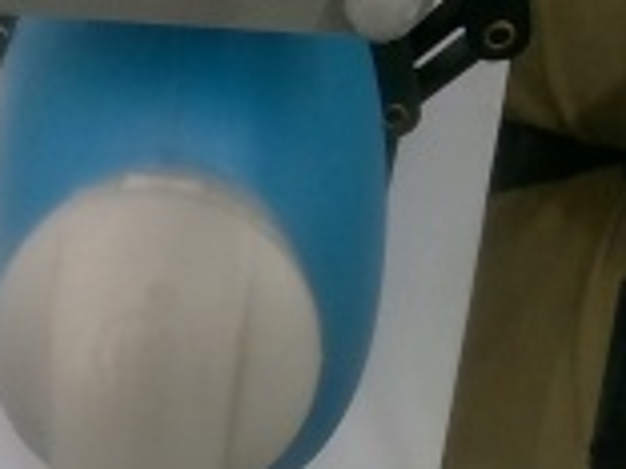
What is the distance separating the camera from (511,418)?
479mm

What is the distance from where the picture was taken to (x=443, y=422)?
36.4 centimetres

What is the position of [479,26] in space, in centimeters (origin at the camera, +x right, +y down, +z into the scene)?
(2.7, -3.5, 15.5)

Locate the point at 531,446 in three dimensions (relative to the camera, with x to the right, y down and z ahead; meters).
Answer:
(0.110, 0.111, 0.480)

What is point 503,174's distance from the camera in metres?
0.546

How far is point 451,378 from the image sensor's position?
36.1cm

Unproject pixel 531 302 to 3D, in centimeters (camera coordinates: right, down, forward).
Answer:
(10.9, 3.6, 48.1)

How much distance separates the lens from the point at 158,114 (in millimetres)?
109

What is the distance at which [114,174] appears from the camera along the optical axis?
111 millimetres

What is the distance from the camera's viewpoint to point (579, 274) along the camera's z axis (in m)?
0.479

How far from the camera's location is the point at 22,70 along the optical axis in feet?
0.412

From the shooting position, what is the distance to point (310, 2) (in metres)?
0.078
